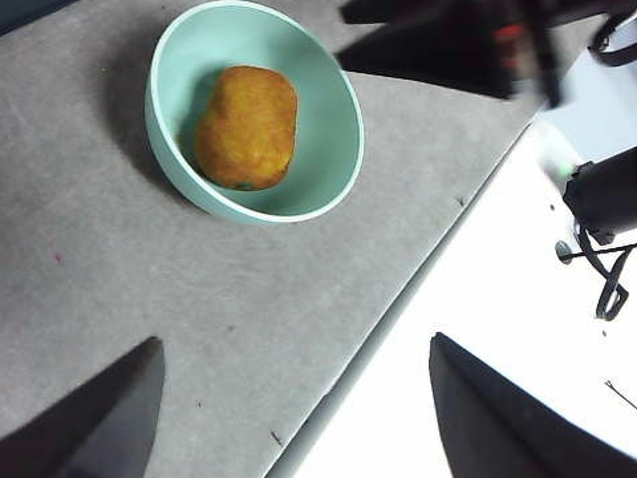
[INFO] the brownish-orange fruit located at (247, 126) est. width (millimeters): 51
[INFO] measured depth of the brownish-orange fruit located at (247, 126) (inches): 12.1
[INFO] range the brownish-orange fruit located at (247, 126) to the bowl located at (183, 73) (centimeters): 5.5
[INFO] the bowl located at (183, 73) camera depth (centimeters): 33.1
